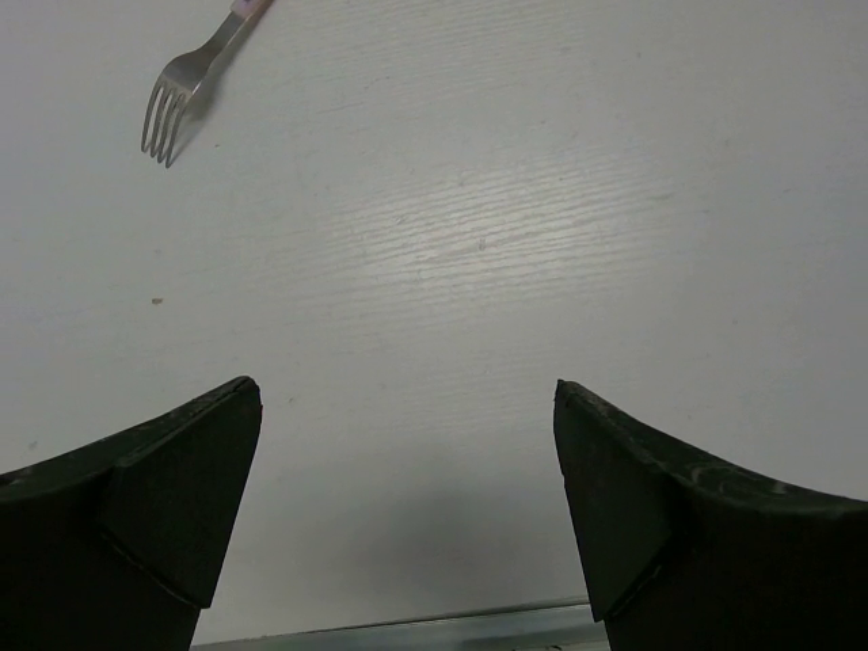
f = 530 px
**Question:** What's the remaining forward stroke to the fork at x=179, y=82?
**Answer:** approx. 0.226 metres

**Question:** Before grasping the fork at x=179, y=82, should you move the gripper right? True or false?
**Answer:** false

